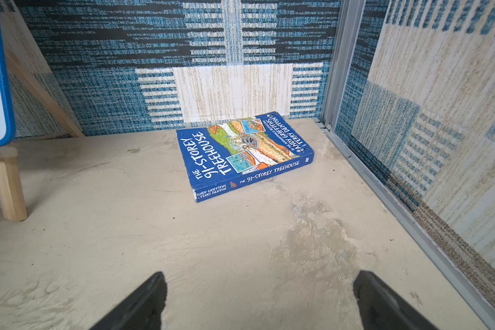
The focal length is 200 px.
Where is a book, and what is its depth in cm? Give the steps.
Position in the image: (236, 153)
Edges: (186, 166), (297, 133)
Span in the image = sqrt((297 - 186)^2 + (166 - 133)^2) = 116 px
Actual span: about 19.3 cm
Distance from the camera = focal length * actual span / span in the image = 200 * 19.3 / 116 = 33.3 cm
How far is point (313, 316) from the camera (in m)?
0.17
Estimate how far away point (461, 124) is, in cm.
24.0
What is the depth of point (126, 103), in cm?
42.1
